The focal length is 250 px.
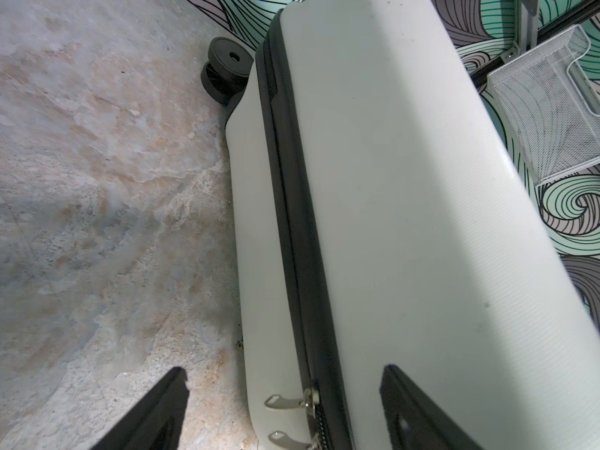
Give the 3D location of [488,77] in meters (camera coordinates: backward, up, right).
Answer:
(-0.679, 0.354, 0.480)

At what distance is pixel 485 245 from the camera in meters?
0.103

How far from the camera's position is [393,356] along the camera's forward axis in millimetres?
115

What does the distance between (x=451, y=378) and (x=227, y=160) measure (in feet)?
0.857

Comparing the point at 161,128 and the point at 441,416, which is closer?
the point at 441,416

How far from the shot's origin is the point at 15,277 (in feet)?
0.430

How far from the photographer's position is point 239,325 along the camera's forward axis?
0.223m

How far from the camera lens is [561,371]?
0.303ft

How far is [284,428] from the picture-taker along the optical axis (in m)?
0.157

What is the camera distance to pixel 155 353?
0.168 meters

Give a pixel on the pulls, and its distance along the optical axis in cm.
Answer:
(282, 402), 15.9 cm

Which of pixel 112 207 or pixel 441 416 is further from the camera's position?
pixel 112 207

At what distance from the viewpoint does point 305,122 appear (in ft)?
0.512

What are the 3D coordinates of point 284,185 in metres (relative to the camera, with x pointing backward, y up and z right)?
(-0.176, 0.026, -0.012)

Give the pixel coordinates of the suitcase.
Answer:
(396, 195)

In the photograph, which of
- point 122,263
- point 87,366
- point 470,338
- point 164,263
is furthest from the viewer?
point 164,263

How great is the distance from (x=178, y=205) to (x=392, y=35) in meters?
0.193

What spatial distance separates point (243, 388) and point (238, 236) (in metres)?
0.120

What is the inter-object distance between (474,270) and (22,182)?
0.247 m

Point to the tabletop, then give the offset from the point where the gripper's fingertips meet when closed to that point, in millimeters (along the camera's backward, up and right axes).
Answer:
[46, 195], offset (-59, 69, -159)
